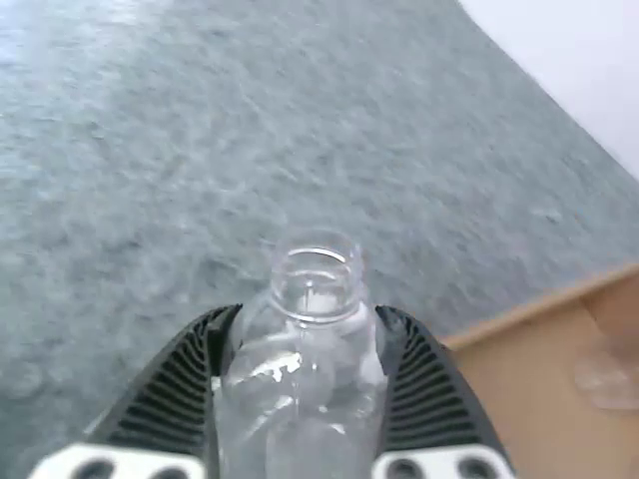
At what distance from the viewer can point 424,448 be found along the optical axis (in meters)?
0.080

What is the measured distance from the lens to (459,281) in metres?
0.288

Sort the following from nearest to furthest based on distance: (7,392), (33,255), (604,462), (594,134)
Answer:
(7,392), (33,255), (604,462), (594,134)

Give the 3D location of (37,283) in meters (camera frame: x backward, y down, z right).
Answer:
(-0.221, 0.021, -0.143)

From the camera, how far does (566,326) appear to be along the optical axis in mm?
294

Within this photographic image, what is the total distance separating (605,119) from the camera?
15.41 inches

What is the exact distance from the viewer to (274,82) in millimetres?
326

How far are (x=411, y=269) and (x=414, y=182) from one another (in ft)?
0.230

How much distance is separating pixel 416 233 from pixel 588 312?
12.8cm

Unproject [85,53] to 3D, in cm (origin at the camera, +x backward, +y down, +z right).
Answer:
(-29.5, -12.2, -15.9)

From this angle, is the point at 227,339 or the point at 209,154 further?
the point at 209,154

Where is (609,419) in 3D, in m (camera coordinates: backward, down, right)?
(-0.270, 0.108, 0.168)

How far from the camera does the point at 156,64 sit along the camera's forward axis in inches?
12.03

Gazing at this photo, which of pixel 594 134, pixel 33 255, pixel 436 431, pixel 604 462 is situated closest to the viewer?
pixel 436 431

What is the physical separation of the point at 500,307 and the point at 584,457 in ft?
0.306

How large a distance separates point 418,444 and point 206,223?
0.204 metres

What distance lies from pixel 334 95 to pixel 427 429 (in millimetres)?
292

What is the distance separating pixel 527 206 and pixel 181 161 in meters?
0.248

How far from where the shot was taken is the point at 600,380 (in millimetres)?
272

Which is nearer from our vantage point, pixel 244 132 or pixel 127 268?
pixel 127 268

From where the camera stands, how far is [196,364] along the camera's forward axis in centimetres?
10.1

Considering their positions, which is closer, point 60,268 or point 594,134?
point 60,268

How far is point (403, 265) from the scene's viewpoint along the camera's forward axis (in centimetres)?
28.2
